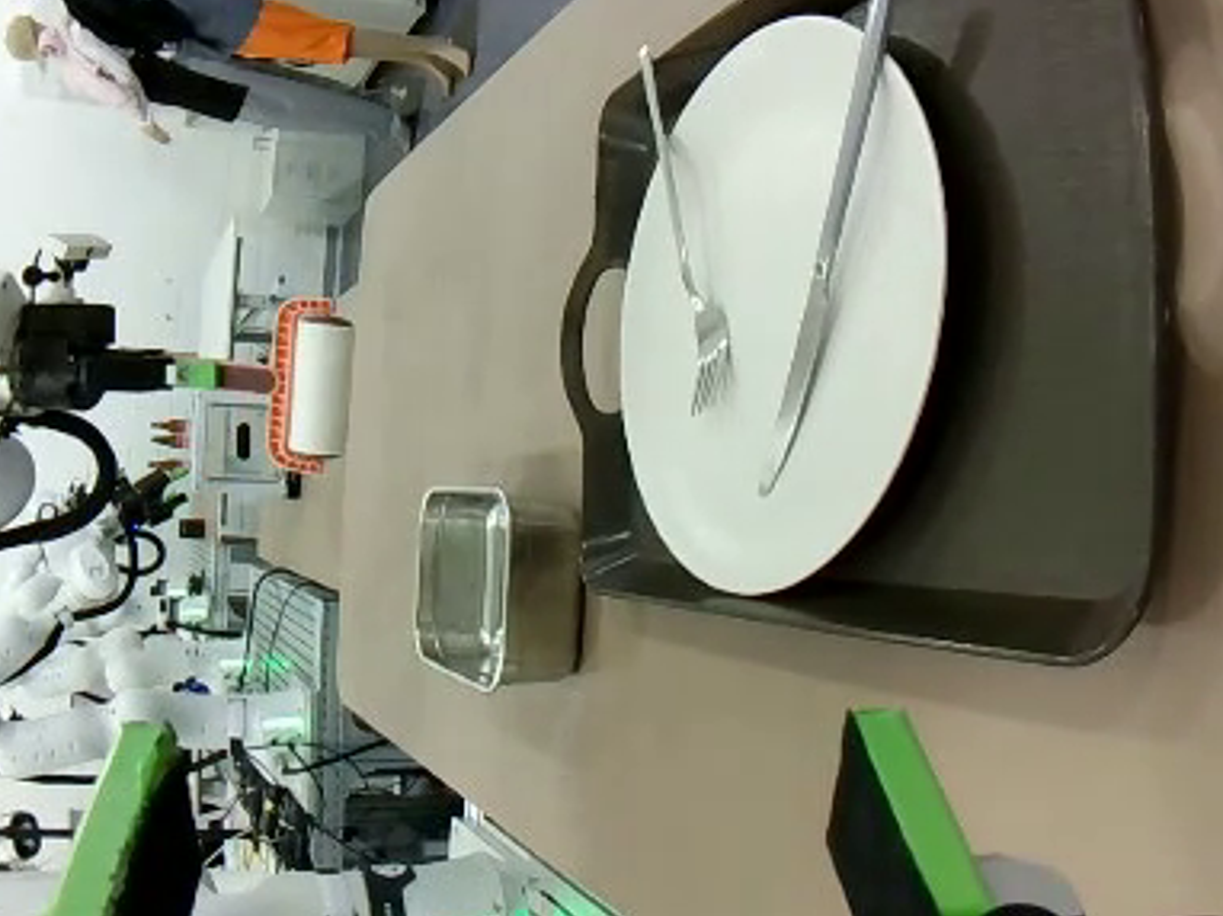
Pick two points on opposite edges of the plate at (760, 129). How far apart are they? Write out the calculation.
Actual span ~ 25.4 cm
Edges: (735, 589), (830, 21)
Apparent span = sqrt((830 - 735)**2 + (589 - 21)**2) = 576 px
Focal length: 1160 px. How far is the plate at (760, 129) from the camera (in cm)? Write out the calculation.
Depth = focal length * actual span / apparent span = 1160 * 25.4 / 576 = 51.2 cm
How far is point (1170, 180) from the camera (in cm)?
32.8
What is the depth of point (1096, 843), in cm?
33.5
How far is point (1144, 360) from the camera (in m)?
0.323
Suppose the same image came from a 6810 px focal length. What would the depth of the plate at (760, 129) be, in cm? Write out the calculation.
Depth = focal length * actual span / apparent span = 6810 * 25.4 / 576 = 300.3 cm
